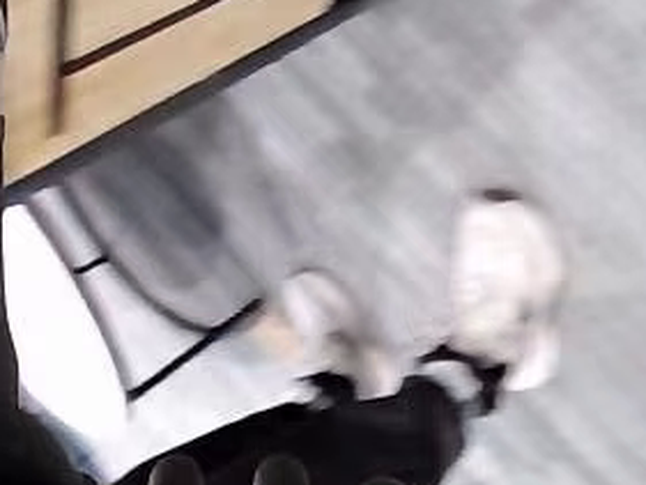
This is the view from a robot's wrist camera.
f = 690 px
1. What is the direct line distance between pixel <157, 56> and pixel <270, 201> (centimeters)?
It comes to 62.0 cm.
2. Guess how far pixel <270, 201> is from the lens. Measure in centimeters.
That's 117.7 cm.
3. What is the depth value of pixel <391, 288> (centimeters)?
Roughly 111.1 cm.
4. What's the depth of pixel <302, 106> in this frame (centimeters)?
Its depth is about 100.9 cm.
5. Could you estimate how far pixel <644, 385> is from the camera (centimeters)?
About 90.3 cm.
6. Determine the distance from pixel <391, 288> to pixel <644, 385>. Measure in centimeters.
Approximately 36.2 cm.
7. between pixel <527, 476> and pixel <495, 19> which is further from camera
Pixel <527, 476> is more distant.
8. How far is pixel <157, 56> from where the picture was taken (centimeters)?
Pixel <157, 56> sits about 56.4 cm away.
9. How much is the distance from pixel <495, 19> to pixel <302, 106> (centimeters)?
About 31.1 cm apart.
